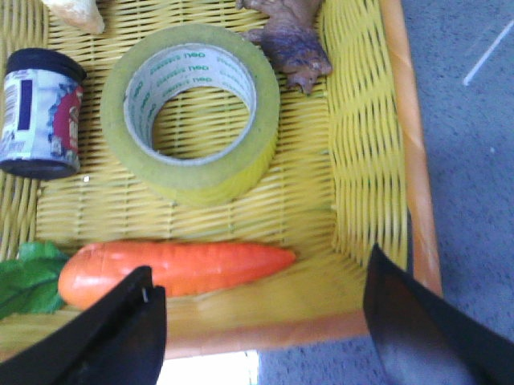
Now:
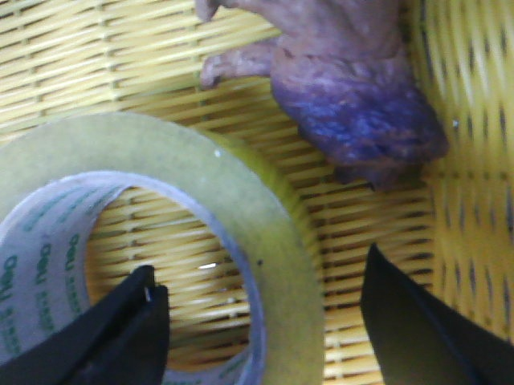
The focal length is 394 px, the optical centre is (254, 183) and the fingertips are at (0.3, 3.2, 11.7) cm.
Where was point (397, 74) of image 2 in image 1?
[311, 33]
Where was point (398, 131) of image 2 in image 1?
[310, 51]
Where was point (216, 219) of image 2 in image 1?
[241, 60]
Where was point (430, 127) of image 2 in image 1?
[324, 56]
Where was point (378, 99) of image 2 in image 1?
[303, 39]
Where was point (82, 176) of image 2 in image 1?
[186, 45]
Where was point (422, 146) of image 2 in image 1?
[320, 62]
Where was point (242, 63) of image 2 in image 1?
[248, 35]
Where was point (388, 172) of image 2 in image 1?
[308, 80]
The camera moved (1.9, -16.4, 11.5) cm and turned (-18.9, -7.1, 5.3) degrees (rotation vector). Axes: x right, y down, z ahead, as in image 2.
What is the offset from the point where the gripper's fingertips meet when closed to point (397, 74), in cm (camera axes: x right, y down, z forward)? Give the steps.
In image 1: (311, 33)
Lens distortion: small
With the camera's turn undone = (311, 33) rotated by (18.9, 7.1, -5.3) degrees = (356, -161)
Parallax in y = -161 - 74 = -235 px
Pixels from centre = -161 - 183 = -344 px
Depth = (focal length · move down - pixels from centre · move ahead) / parallax = (394 · (-16.4) - (-344) · 11.5) / (-235) = (-6461.6 - (-3956)) / (-235) = -2505.6 / (-235) = 10.7 cm
Right of the camera = (x - centre x) · depth / focal length = (397 - 254) · 10.7 / 394 = 3.9 cm
Down from the camera = (y - centre y) · depth / focal length = (74 - 183) · 10.7 / 394 = -3.0 cm
Offset = (right, down, depth) - fingertips = (3.9, -3.0, 10.7) - (0.3, 3.2, 11.7) = (3.6, -6.2, -1.0) cm
Is that point where the fingertips would close? no
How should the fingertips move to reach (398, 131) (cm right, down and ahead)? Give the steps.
In image 1: (310, 51)
Lens distortion: small
With the camera's turn undone = (310, 51) rotated by (18.9, 7.1, -5.3) degrees = (356, -134)
Parallax in y = -134 - 131 = -265 px
Pixels from centre = -134 - 183 = -317 px
Depth = (focal length · move down - pixels from centre · move ahead) / parallax = (394 · (-16.4) - (-317) · 11.5) / (-265) = (-6461.6 - (-3645.5)) / (-265) = -2816.1 / (-265) = 10.6 cm
Right of the camera = (x - centre x) · depth / focal length = (398 - 254) · 10.6 / 394 = 3.9 cm
Down from the camera = (y - centre y) · depth / focal length = (131 - 183) · 10.6 / 394 = -1.4 cm
Offset = (right, down, depth) - fingertips = (3.9, -1.4, 10.6) - (0.3, 3.2, 11.7) = (3.6, -4.6, -1.1) cm
Is that point where the fingertips would close? no
